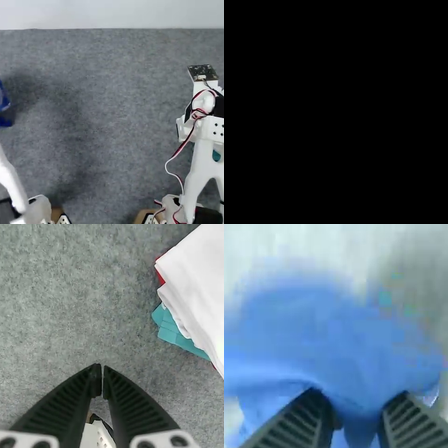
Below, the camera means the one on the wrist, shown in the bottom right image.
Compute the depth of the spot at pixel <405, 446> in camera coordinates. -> 3.7 inches
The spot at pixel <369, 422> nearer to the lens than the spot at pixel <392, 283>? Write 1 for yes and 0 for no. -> 1
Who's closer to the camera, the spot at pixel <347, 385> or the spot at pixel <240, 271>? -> the spot at pixel <347, 385>
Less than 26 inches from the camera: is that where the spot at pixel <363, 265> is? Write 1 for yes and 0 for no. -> 1
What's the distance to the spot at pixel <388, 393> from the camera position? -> 4.5 inches
